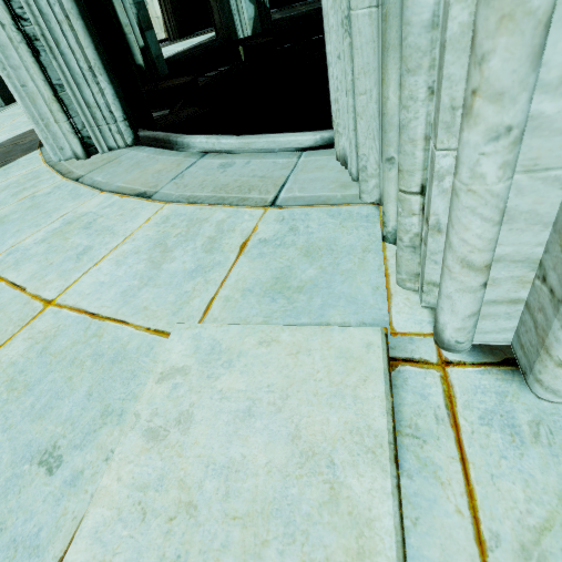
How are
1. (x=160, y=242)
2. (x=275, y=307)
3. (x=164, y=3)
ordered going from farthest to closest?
(x=164, y=3) > (x=160, y=242) > (x=275, y=307)

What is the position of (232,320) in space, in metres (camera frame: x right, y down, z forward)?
(-0.20, 0.15, 1.43)

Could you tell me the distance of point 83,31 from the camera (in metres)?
2.66

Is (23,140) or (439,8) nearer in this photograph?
(439,8)

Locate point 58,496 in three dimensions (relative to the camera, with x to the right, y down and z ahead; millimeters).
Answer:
(-654, 624, 1058)

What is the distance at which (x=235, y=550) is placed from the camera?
840mm

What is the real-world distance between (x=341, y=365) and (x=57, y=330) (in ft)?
4.19

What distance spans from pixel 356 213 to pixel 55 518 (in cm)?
164

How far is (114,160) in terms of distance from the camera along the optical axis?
310 cm

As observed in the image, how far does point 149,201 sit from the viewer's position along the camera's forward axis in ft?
7.72

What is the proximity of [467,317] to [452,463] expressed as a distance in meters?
0.38

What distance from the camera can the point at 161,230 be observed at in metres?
2.04

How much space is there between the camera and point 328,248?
64.9 inches

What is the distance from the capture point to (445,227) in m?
1.05

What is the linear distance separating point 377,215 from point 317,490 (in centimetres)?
126

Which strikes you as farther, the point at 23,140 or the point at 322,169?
the point at 23,140

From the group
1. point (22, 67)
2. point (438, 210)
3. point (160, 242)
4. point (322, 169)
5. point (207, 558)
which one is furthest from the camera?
point (22, 67)

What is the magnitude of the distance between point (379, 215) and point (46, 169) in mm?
3287

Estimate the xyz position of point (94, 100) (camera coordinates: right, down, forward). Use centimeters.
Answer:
(-168, -163, 299)

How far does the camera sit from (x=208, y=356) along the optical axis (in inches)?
48.6

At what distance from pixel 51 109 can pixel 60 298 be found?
2.26 meters

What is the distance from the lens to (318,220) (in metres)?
1.83

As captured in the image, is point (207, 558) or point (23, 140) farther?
point (23, 140)
